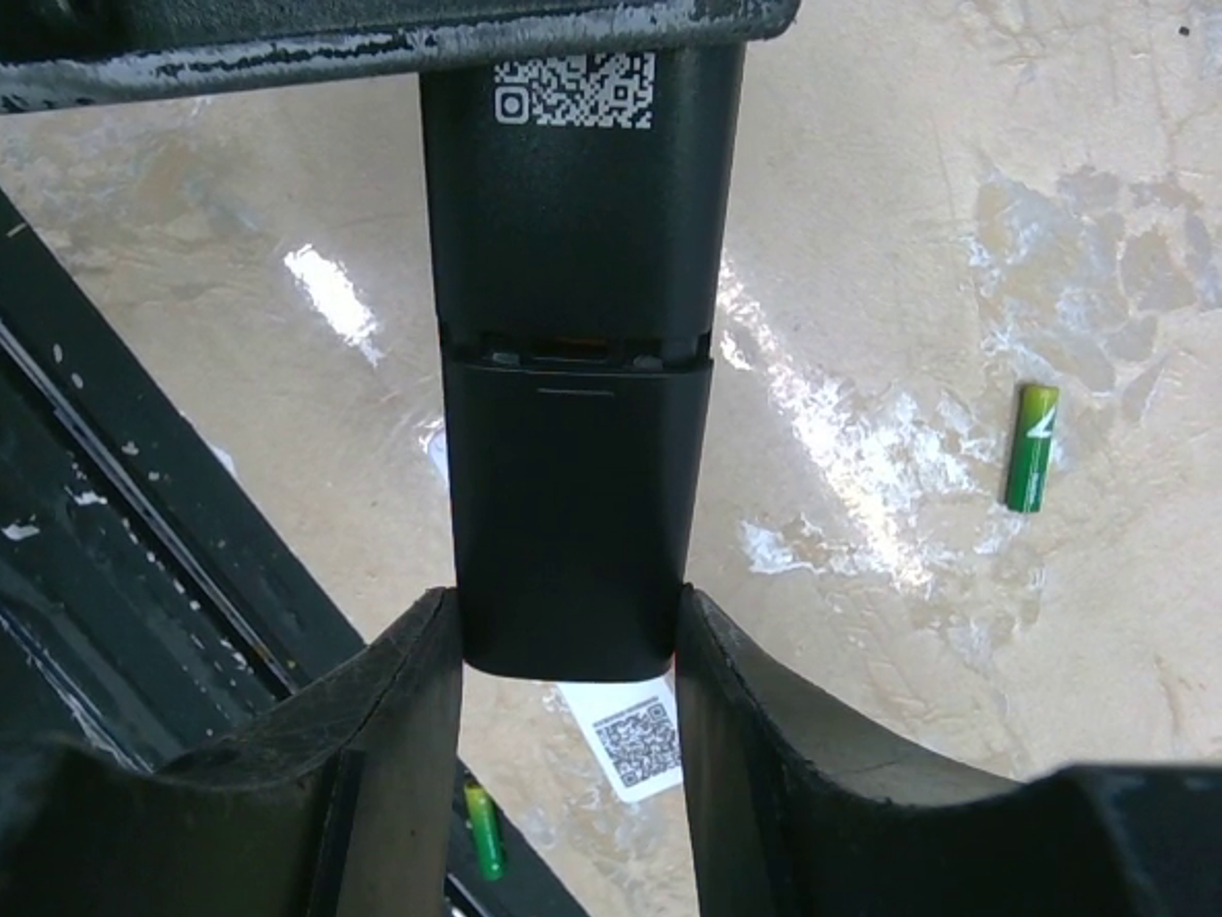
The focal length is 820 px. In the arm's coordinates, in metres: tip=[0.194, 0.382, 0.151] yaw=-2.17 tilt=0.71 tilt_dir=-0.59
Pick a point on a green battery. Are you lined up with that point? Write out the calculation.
Green battery: at (1037, 418)
Where the gripper would land if lowered vertically: (570, 605)
Offset right in the picture ≈ 0.153 m
Offset up in the picture ≈ 0.027 m
Picture right, in the arm's axes = (cos(yaw), sin(yaw)) = (cos(-2.17), sin(-2.17)) = (-0.564, -0.826)
Picture up, in the arm's axes = (-sin(yaw), cos(yaw)) = (0.826, -0.564)
Move = offset right · picture right + offset up · picture up = 0.153 · (-0.564, -0.826) + 0.027 · (0.826, -0.564) = (-0.064, -0.142) m
Goal = tip + move = (0.194, 0.382) + (-0.064, -0.142) = (0.130, 0.240) m
Length of the move = √((-0.064)² + (-0.142)²) = 0.156 m
Lined up (within 0.02 m)? 0.156 ≥ 0.02, so no
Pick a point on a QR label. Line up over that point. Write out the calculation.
QR label: at (576, 91)
Where the gripper would land if lowered vertically: (570, 605)
Offset right in the picture ≈ 0.002 m
Offset up in the picture ≈ 0.075 m
Picture right, in the arm's axes = (cos(yaw), sin(yaw)) = (cos(-2.17), sin(-2.17)) = (-0.564, -0.826)
Picture up, in the arm's axes = (-sin(yaw), cos(yaw)) = (0.826, -0.564)
Move = offset right · picture right + offset up · picture up = 0.002 · (-0.564, -0.826) + 0.075 · (0.826, -0.564) = (0.061, -0.044) m
Goal = tip + move = (0.194, 0.382) + (0.061, -0.044) = (0.255, 0.338) m
Length of the move = √(0.061² + (-0.044)²) = 0.075 m
Lined up already (within 0.02 m)? 0.075 ≥ 0.02, so no
